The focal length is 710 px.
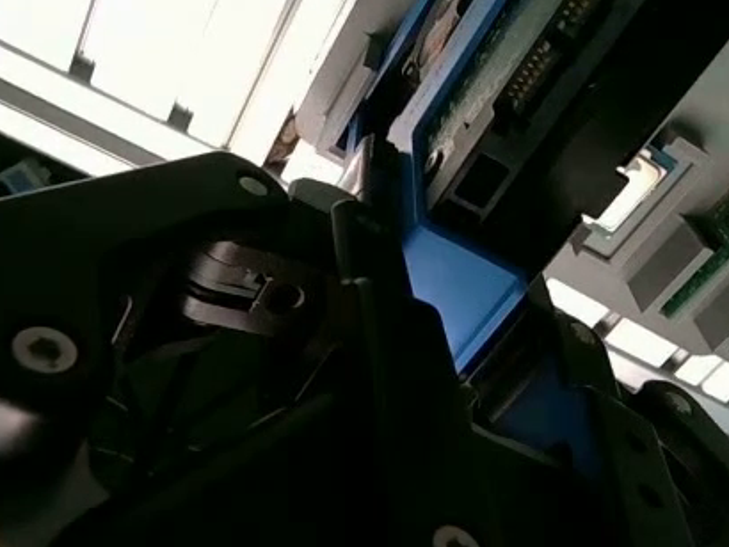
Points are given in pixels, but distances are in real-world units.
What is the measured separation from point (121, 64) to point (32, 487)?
0.742ft

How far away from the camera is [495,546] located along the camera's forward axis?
68mm

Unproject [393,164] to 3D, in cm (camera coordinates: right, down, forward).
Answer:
(0.6, -2.4, 15.2)

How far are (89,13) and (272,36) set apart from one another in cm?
6.7

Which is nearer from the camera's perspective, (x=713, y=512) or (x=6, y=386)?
(x=6, y=386)

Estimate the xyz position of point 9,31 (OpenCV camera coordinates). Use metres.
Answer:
(-0.131, -0.090, 0.257)

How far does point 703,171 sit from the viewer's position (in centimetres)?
25.4

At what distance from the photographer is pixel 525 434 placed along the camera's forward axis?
0.368 feet

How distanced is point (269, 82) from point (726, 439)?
0.200 meters

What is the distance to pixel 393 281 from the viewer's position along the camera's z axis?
0.343 ft

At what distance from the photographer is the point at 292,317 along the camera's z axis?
0.111 m

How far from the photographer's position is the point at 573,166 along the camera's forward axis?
119 mm

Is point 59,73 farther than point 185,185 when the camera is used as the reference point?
Yes

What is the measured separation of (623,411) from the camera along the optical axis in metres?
0.103

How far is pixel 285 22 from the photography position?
25.0 centimetres

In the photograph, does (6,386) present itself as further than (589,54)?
No

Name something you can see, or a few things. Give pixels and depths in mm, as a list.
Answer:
- disk (587, 0): 111 mm

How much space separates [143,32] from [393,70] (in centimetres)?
10.0
